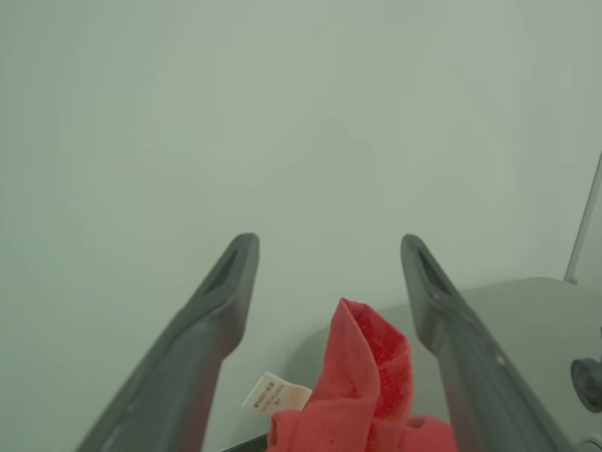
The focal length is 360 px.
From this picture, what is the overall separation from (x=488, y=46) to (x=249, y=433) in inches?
42.71

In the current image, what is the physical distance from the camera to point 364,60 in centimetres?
68.0

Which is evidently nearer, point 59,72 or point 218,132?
point 59,72

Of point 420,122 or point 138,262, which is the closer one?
point 138,262

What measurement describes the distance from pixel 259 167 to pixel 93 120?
252 mm

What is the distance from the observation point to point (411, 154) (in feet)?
2.696

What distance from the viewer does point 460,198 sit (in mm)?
967

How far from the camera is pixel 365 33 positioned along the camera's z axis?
2.167 ft

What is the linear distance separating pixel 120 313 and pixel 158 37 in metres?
0.409

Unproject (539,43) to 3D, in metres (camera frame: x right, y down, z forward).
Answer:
(0.674, -0.519, 0.944)

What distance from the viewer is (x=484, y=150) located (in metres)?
0.968

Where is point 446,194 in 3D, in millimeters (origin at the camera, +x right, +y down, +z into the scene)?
(391, -86, 931)

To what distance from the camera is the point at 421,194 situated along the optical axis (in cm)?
87.8

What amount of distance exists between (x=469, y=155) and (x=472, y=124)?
8.2cm

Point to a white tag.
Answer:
(275, 396)

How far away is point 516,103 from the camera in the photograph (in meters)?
0.991

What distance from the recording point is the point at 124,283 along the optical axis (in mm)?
560

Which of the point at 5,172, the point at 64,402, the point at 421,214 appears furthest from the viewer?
the point at 421,214
